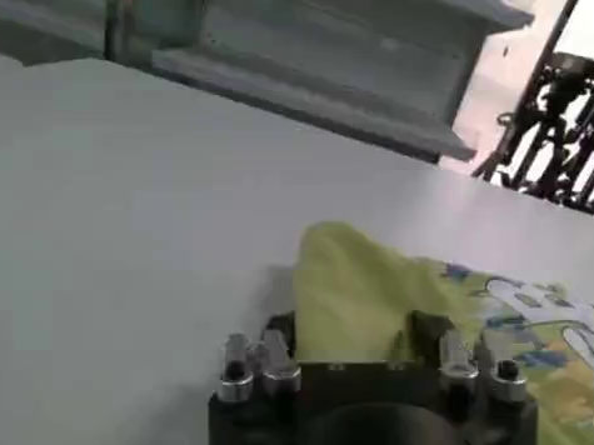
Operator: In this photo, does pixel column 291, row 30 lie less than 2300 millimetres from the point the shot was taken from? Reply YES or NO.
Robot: YES
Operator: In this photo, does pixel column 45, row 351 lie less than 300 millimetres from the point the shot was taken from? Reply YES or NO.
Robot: YES
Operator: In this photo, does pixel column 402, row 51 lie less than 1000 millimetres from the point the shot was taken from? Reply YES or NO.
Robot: NO
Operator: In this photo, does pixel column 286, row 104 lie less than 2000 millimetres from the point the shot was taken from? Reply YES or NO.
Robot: YES
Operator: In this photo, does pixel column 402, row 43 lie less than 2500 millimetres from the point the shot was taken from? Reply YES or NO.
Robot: YES
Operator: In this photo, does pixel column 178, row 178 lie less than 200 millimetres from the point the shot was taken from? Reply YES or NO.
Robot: NO
